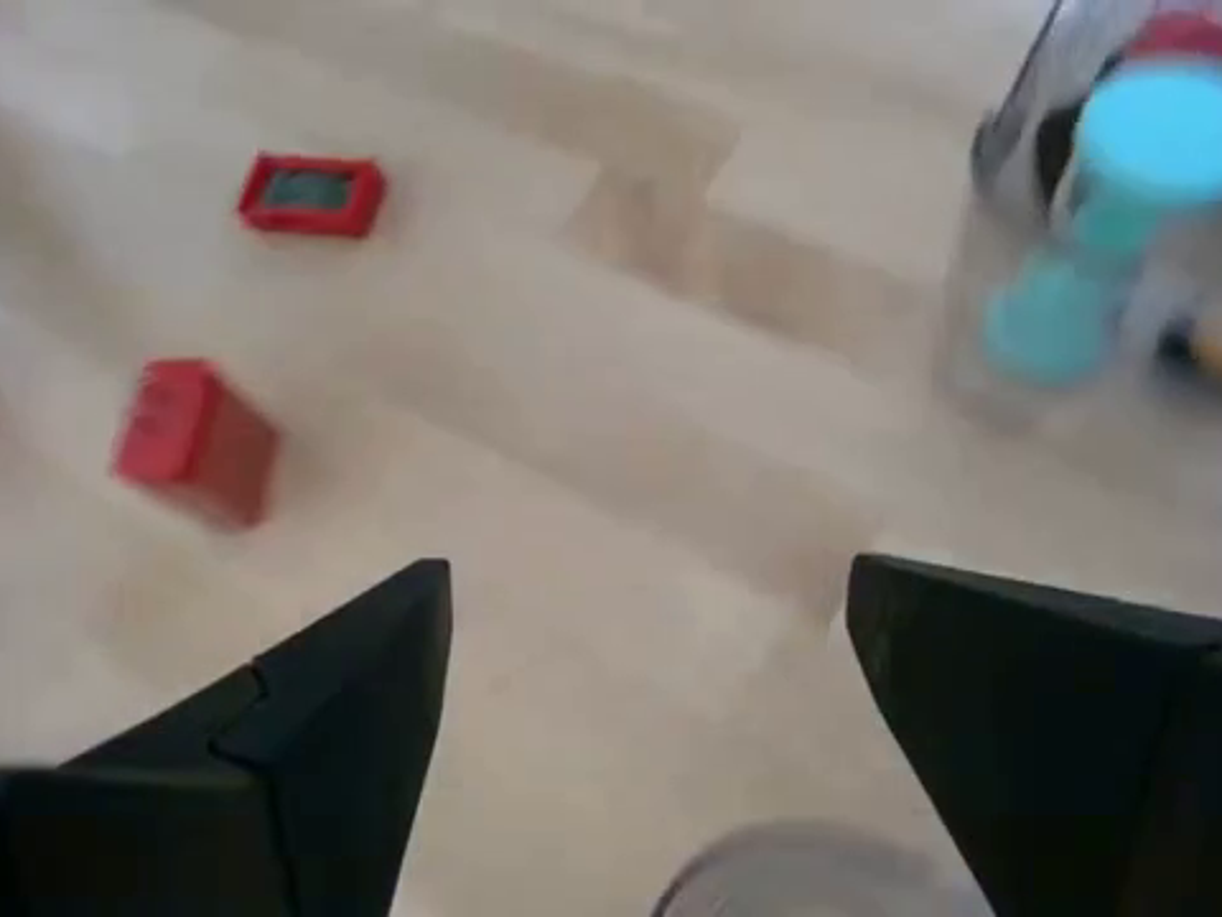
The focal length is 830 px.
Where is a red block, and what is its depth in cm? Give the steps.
Pixel: (197, 447)
Endpoints: (132, 404), (271, 473)
Span in the image = √((271 − 132)² + (473 − 404)²) = 155 px
Physical span ≈ 5.7 cm
Depth = focal length × physical span / span in the image = 830 × 5.7 / 155 = 30.5 cm
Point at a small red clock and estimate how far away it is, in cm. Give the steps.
Pixel: (311, 194)
Endpoints: (241, 189), (381, 201)
Span in the image = √((381 − 241)² + (201 − 189)²) = 141 px
Physical span ≈ 6.8 cm
Depth = focal length × physical span / span in the image = 830 × 6.8 / 141 = 40.0 cm
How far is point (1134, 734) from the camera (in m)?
0.060
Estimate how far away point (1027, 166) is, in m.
0.333
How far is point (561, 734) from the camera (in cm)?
27.7
